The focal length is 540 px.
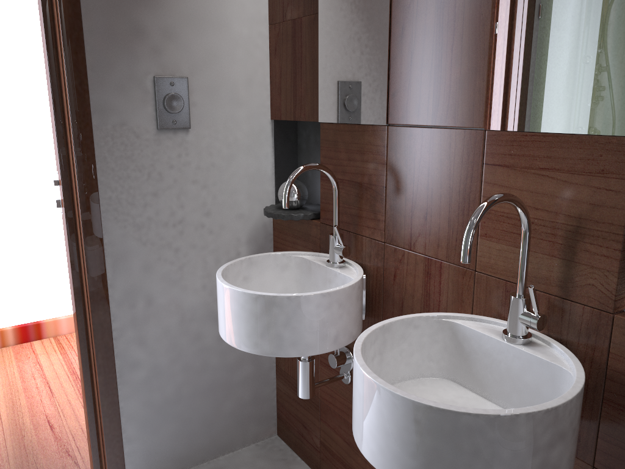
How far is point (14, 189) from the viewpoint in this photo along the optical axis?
2.93 m

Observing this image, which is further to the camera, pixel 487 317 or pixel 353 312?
pixel 353 312

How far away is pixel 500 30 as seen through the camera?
3.59ft

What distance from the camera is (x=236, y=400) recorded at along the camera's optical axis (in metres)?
2.09

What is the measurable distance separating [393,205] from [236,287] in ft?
1.53

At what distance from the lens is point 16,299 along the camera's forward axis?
3.04 meters

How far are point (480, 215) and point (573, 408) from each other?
349 mm

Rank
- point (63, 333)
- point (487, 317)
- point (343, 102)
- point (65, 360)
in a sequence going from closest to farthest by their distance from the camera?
1. point (487, 317)
2. point (343, 102)
3. point (65, 360)
4. point (63, 333)

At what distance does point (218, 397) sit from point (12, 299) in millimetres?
1674

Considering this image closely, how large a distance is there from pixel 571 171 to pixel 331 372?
1069 mm

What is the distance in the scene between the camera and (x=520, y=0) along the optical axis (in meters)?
1.05

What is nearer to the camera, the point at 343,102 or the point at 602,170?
the point at 602,170

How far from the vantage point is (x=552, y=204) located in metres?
1.06

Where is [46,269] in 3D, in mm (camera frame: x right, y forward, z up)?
(-1521, 3098, -201)

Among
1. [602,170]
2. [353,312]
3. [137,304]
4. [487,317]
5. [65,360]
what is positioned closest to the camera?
[602,170]

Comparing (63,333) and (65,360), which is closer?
(65,360)

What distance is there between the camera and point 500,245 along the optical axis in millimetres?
1170

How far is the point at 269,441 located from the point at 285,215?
1.00m

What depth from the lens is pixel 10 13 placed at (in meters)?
2.76

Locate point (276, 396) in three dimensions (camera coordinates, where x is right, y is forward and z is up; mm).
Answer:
(-144, 2185, -654)

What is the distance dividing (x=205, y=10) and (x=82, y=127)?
0.54m

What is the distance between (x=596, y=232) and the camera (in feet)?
3.24

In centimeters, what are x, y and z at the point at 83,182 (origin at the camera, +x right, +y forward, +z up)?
(-69, 162, 15)
